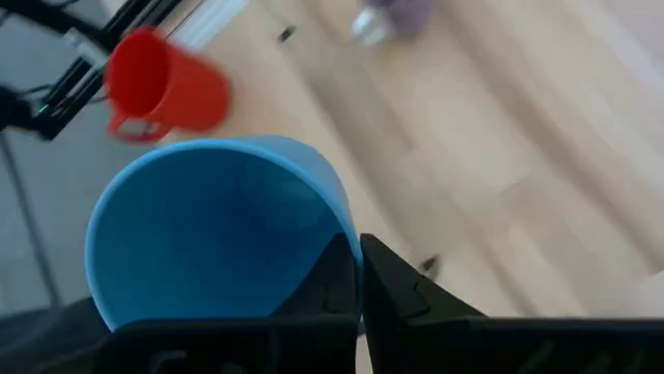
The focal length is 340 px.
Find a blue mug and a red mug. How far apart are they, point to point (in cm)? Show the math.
Blue mug: at (220, 216), depth ~ 15.4 cm
Red mug: at (169, 89), depth ~ 30.2 cm
Gap in the image plane ~ 14.0 cm
Depth gap = 30.2 - 15.4 = 14.8 cm
Straight-line distance = sqrt(gap in the image plane**2 + depth gap**2) = sqrt(14.0**2 + 14.8**2) = 20.4 cm
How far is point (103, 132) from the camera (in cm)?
193.4
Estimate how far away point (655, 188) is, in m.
0.351
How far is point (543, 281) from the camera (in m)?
0.382
